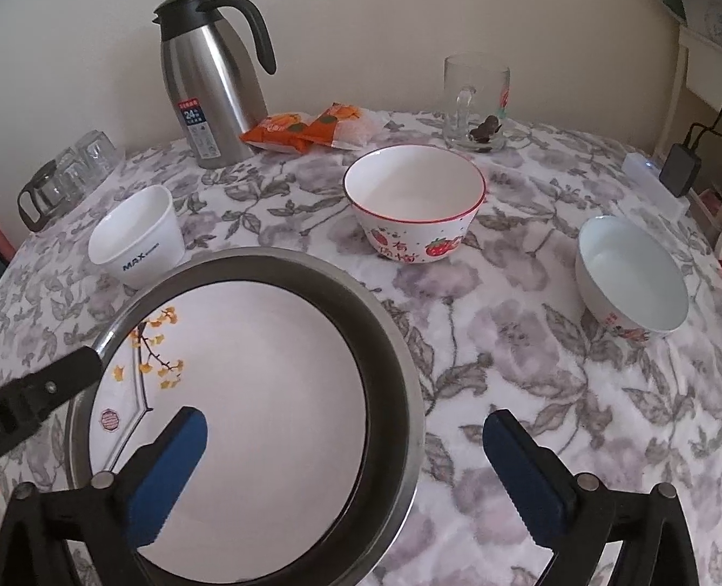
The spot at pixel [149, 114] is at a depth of 0.511m.
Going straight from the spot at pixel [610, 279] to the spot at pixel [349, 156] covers 0.315m.
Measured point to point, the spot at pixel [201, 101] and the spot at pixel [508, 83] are 0.379m apart.
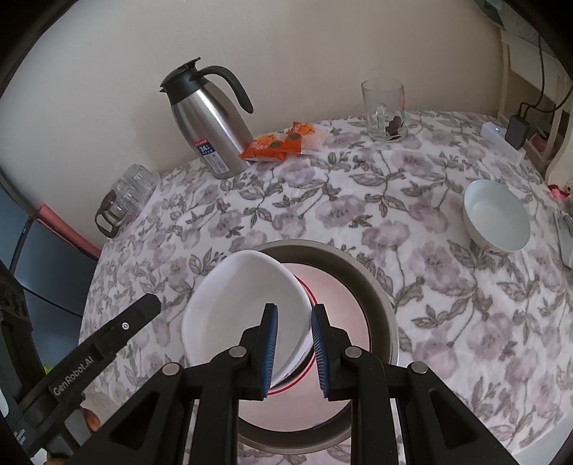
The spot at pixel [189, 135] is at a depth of 0.368m.
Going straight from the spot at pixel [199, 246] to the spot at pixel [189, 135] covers 0.230m.
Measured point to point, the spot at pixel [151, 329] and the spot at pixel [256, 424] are 0.289m apart.
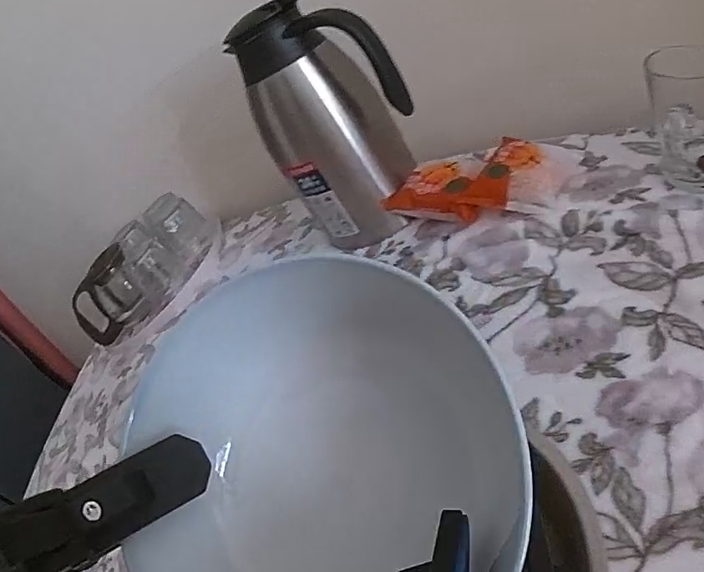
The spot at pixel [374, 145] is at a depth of 0.503m.
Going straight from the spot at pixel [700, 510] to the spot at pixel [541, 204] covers 0.296m.
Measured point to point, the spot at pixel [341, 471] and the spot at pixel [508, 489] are 0.062m apart.
